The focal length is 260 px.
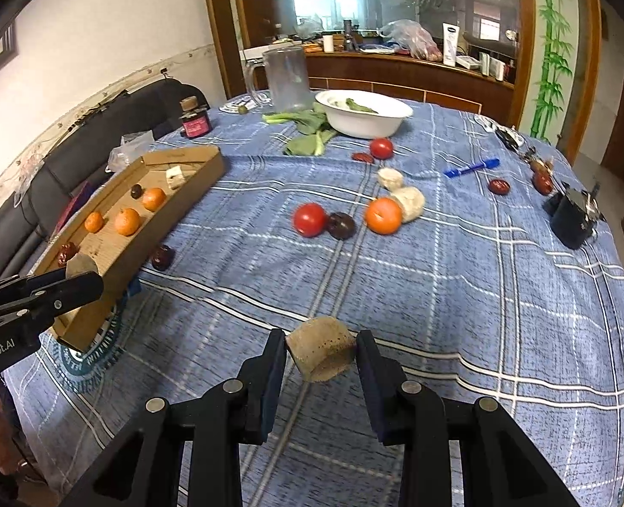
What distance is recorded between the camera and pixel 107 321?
0.644ft

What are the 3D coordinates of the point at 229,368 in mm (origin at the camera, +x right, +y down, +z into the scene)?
(-59, 80, 166)

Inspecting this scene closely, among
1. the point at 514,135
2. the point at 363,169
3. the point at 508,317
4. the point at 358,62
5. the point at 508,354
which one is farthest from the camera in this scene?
the point at 358,62

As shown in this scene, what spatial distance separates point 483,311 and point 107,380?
321 mm

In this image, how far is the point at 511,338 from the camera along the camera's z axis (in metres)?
0.152

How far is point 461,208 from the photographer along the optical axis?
0.254m

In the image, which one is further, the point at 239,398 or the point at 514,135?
the point at 514,135

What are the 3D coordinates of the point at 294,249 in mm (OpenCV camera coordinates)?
(-15, -4, 236)

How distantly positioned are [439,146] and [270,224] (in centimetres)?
28.7

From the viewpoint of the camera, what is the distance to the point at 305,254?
229 millimetres

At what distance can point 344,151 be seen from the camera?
352 millimetres

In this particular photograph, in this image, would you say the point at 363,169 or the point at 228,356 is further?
the point at 363,169

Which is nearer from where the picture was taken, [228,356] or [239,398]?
[239,398]

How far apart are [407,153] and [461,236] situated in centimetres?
16.3

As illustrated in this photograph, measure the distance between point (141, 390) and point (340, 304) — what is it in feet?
0.569

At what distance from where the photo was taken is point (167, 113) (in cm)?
106.3

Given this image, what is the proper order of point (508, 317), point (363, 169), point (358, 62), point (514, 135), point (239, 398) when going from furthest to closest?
point (358, 62)
point (514, 135)
point (363, 169)
point (508, 317)
point (239, 398)

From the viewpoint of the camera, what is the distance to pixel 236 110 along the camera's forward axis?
0.553m

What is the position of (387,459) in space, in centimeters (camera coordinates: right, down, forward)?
(4.4, 12.1, 11.4)

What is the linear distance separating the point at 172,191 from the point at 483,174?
441 mm

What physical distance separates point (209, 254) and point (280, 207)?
0.090 meters

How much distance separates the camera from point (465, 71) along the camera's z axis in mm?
591

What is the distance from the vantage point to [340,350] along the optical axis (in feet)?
0.337
